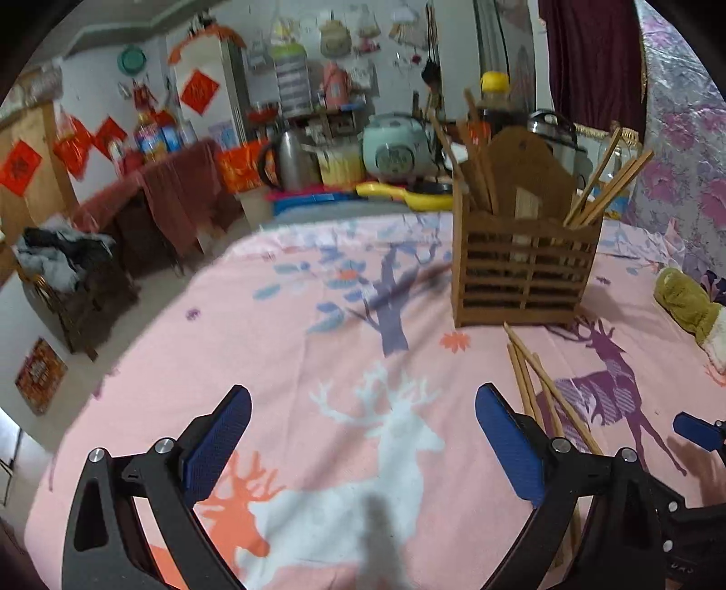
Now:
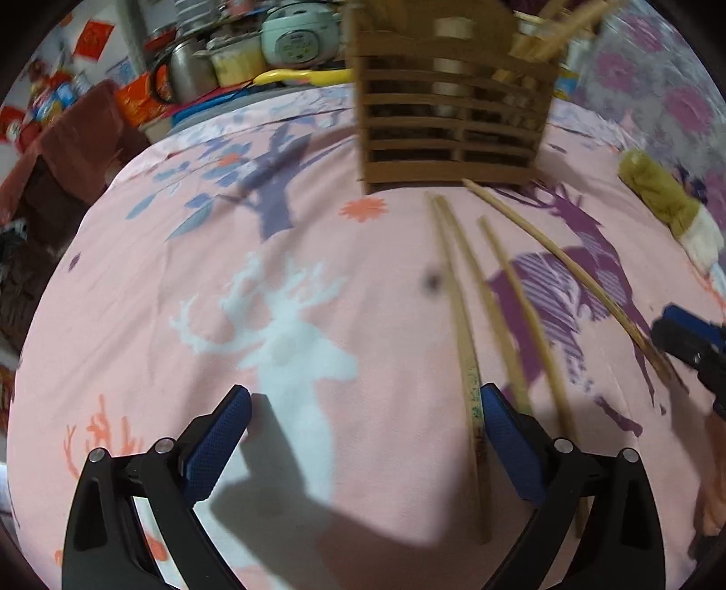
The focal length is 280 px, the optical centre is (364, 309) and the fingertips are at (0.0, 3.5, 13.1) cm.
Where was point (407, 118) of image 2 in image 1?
[491, 278]
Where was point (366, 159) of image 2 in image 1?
[460, 305]
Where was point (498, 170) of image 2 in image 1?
[551, 313]
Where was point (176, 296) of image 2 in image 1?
[315, 379]
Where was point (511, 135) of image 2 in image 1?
[561, 288]
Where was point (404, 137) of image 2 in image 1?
[488, 292]
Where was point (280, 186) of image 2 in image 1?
[396, 312]
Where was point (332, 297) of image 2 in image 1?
[433, 401]
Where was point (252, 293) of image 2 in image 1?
[380, 390]
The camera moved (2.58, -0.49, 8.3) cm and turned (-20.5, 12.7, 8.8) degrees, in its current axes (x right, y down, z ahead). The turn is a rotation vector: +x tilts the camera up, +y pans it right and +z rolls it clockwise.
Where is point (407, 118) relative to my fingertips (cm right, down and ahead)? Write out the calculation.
In image 1: (491, 278)
Lens distortion: too large to triangulate
Depth ≈ 14.6 cm
Right of the camera ≈ 2.7 cm
Down from the camera ≈ -12.1 cm
Offset = (right, down, depth) − fingertips = (2.7, -12.1, 14.6) − (0.0, 3.5, 13.1) = (2.7, -15.6, 1.5) cm
Between the fingers? no
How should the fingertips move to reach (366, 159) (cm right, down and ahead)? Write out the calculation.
In image 1: (460, 305)
Lens distortion: too large to triangulate
Depth ≈ 17.0 cm
Right of the camera ≈ 0.1 cm
Down from the camera ≈ -10.1 cm
Offset = (right, down, depth) − fingertips = (0.1, -10.1, 17.0) − (0.0, 3.5, 13.1) = (0.1, -13.6, 3.9) cm
Between the fingers? no
